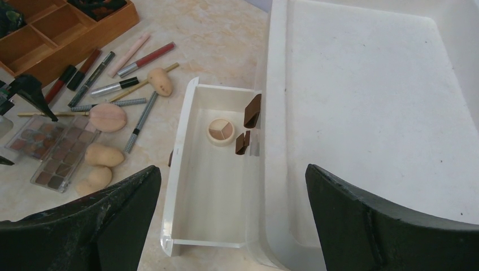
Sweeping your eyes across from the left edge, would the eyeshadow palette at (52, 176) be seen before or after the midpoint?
before
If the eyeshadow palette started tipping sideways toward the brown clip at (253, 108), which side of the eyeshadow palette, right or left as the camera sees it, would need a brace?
right
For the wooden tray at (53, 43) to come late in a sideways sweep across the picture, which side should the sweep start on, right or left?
right
